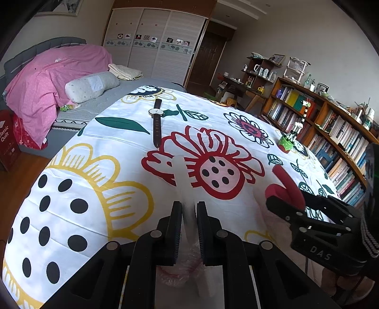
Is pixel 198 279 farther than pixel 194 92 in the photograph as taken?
No

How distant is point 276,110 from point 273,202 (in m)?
1.720

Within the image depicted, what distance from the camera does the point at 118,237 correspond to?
0.349 ft

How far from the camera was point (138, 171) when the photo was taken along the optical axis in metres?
0.166

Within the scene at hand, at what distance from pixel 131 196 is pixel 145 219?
0.096 feet

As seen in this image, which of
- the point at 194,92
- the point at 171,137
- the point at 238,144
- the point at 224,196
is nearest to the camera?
the point at 224,196

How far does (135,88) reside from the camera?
4.427ft

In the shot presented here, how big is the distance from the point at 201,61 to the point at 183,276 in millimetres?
5445

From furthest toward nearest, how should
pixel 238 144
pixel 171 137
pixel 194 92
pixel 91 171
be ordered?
pixel 194 92 > pixel 238 144 > pixel 171 137 > pixel 91 171

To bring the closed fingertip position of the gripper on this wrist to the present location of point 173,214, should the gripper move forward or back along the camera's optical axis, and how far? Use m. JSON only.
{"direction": "back", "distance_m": 0.032}

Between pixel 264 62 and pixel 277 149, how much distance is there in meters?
2.145

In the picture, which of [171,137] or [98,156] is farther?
[171,137]

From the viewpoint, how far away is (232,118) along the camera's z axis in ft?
1.260

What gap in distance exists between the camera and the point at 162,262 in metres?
0.063

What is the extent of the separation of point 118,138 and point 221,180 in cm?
16.0

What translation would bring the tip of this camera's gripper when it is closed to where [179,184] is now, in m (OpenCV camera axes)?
(-0.010, -0.019, 0.001)

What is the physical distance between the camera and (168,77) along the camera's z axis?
2898 millimetres

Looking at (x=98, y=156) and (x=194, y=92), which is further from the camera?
(x=194, y=92)

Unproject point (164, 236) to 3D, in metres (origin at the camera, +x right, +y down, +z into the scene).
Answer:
(-0.015, 0.040, 0.077)

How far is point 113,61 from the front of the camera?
2436 millimetres

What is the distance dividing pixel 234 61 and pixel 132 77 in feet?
9.332

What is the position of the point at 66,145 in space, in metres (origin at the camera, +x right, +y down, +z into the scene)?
(-0.180, -0.032, 0.153)

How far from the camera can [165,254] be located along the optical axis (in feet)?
0.213

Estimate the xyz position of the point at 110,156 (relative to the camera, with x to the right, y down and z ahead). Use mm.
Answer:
(-102, -13, 165)

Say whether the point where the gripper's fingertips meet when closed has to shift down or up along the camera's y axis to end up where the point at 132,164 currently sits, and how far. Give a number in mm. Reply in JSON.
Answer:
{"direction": "up", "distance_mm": 39}

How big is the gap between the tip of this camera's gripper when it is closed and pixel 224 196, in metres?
0.062

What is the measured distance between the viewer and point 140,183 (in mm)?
154
